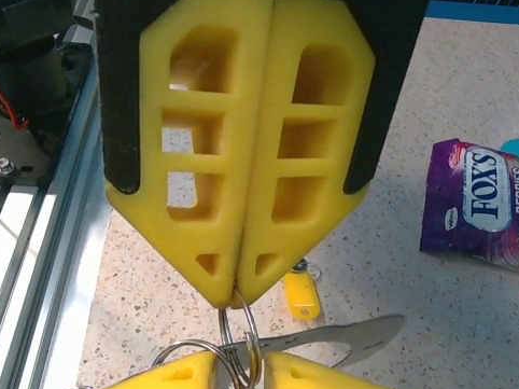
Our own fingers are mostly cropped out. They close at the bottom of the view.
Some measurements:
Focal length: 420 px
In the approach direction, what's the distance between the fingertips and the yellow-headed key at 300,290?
About 181 millimetres.
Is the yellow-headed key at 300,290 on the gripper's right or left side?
Right.
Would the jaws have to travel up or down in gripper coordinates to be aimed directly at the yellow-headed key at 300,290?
Down.
